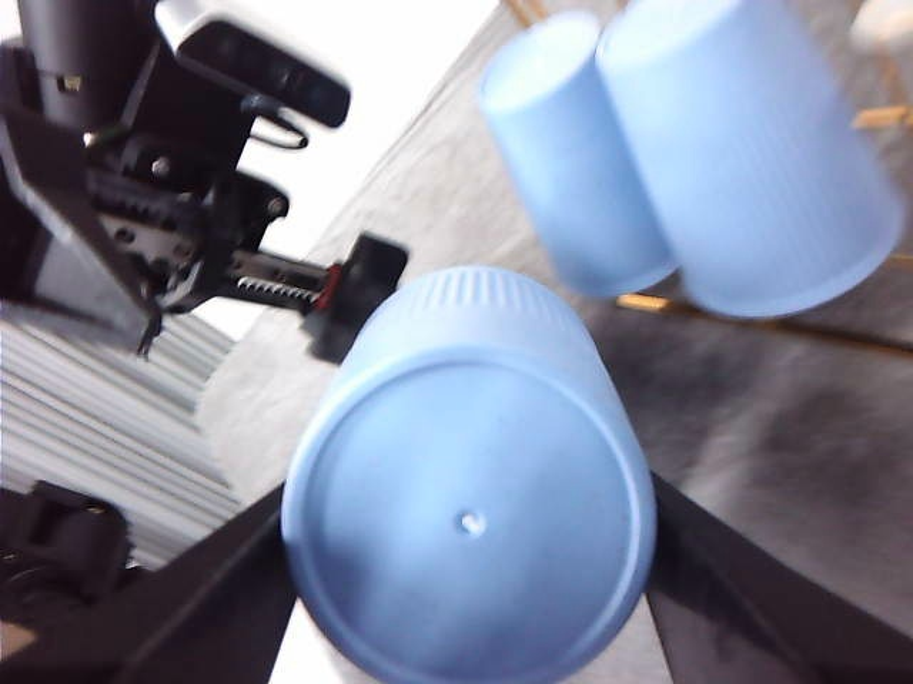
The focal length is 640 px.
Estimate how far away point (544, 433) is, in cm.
9.1
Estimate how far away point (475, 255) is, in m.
0.521
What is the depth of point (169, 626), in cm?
7.4
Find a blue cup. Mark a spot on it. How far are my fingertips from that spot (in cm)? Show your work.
Where the fingertips would meet: at (473, 494), depth ≈ 12.3 cm
Blue cup: at (547, 107), depth ≈ 24.9 cm
Forward = object depth - fingertip depth = 24.9 - 12.3 = 12.6 cm
Right of the fingertips ≈ 3.0 cm
Down from the fingertips ≈ -12.0 cm
Total distance = √(forward² + right² + down²) = √(12.6² + 3.0² + (-12.0)²) = 17.7 cm
